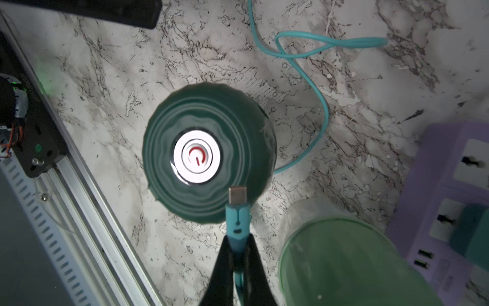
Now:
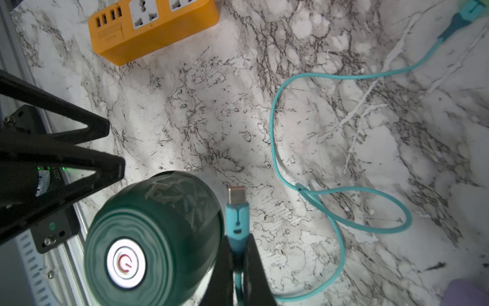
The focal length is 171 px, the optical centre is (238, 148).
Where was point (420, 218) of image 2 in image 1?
[399, 71]
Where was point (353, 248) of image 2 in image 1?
[336, 113]
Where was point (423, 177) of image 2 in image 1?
[401, 29]
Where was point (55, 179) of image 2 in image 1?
[34, 101]
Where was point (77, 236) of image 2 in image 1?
[66, 157]
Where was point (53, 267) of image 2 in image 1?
[45, 190]
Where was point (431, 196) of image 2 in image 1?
[409, 47]
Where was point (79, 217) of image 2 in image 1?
[64, 136]
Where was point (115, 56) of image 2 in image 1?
out of view
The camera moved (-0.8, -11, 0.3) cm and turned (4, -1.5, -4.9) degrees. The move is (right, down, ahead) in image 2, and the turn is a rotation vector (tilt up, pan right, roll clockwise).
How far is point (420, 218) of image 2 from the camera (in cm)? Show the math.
Match in image 1: (399, 71)
Lens distortion: small, but non-square pixels can throw off triangulation
Depth by eye: about 16.8 cm
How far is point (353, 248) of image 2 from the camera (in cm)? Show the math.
Match in image 1: (336, 113)
Lens distortion: small, but non-square pixels can throw off triangulation
Depth by eye: about 17.8 cm
